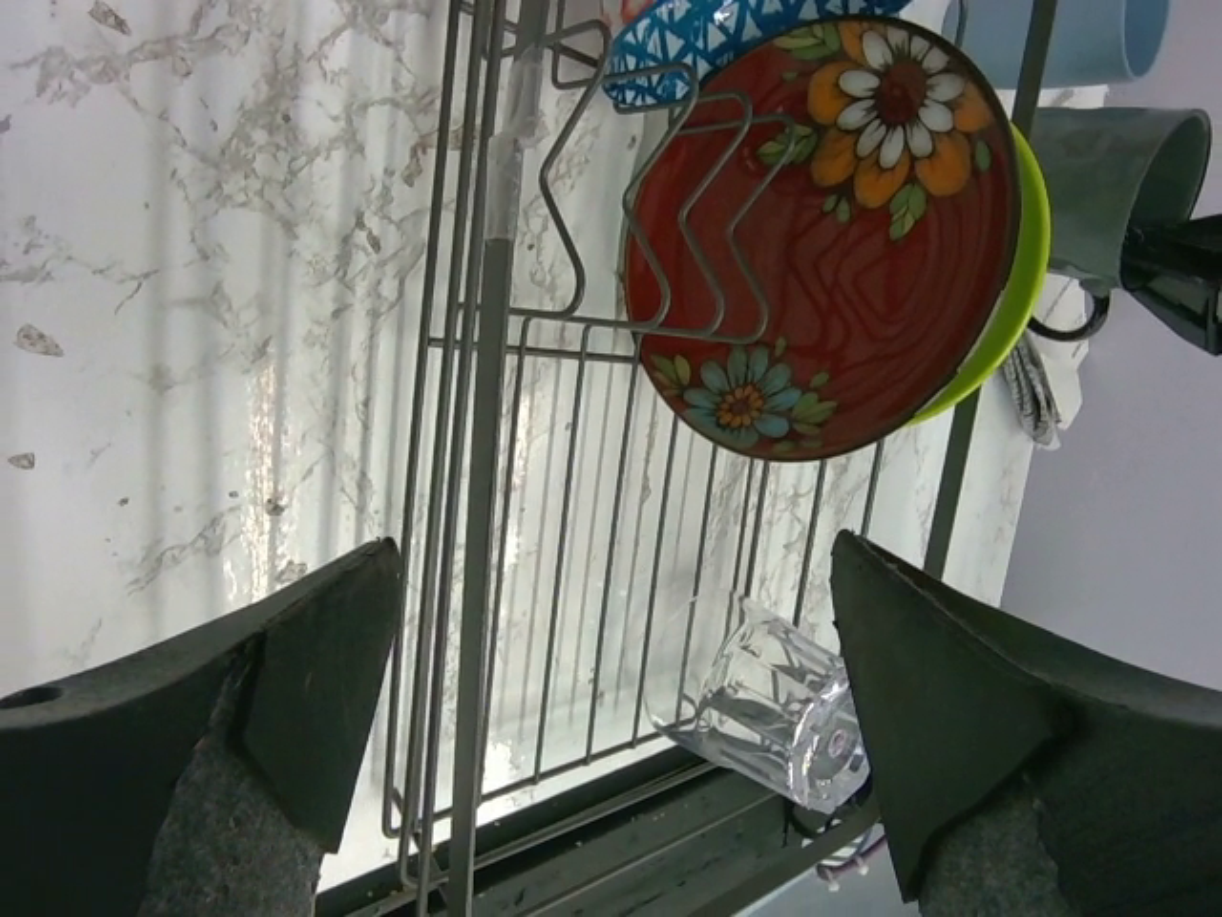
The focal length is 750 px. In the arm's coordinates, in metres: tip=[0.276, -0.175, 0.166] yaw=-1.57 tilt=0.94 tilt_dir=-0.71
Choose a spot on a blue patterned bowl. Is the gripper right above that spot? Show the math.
Blue patterned bowl: pixel (697, 33)
Spot straight below the gripper: (501, 511)
Error right in the picture: about 0.144 m
Error up in the picture: about 0.151 m
Picture right, in the arm's axes = (cos(yaw), sin(yaw)) = (cos(-1.57), sin(-1.57)) = (0.001, -1.000)
Picture up, in the arm's axes = (-sin(yaw), cos(yaw)) = (1.000, 0.001)
Move = error right * picture right + error up * picture up = 0.144 * (0.001, -1.000) + 0.151 * (1.000, 0.001) = (0.151, -0.144) m
Goal = tip + move = (0.276, -0.175) + (0.151, -0.144) = (0.427, -0.319) m
Distance to move = sqrt(0.151^2 + (-0.144)^2) = 0.209 m
Lined up (within 0.02 m)? 0.209 >= 0.02, so no
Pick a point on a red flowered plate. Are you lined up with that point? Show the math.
Red flowered plate: pixel (881, 237)
Spot straight below the gripper: (501, 511)
Error right in the picture: about 0.156 m
Error up in the picture: about 0.069 m
Picture right, in the arm's axes = (cos(yaw), sin(yaw)) = (cos(-1.57), sin(-1.57)) = (0.001, -1.000)
Picture up, in the arm's axes = (-sin(yaw), cos(yaw)) = (1.000, 0.001)
Move = error right * picture right + error up * picture up = 0.156 * (0.001, -1.000) + 0.069 * (1.000, 0.001) = (0.069, -0.156) m
Goal = tip + move = (0.276, -0.175) + (0.069, -0.156) = (0.345, -0.331) m
Distance to move = sqrt(0.069^2 + (-0.156)^2) = 0.171 m
Lined up (within 0.02 m)? 0.171 >= 0.02, so no
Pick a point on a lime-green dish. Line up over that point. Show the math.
Lime-green dish: pixel (1012, 323)
Spot straight below the gripper: (501, 511)
Error right in the picture: about 0.208 m
Error up in the picture: about 0.039 m
Picture right, in the arm's axes = (cos(yaw), sin(yaw)) = (cos(-1.57), sin(-1.57)) = (0.001, -1.000)
Picture up, in the arm's axes = (-sin(yaw), cos(yaw)) = (1.000, 0.001)
Move = error right * picture right + error up * picture up = 0.208 * (0.001, -1.000) + 0.039 * (1.000, 0.001) = (0.039, -0.208) m
Goal = tip + move = (0.276, -0.175) + (0.039, -0.208) = (0.315, -0.383) m
Distance to move = sqrt(0.039^2 + (-0.208)^2) = 0.212 m
Lined up before moving (within 0.02 m)? 0.212 >= 0.02, so no
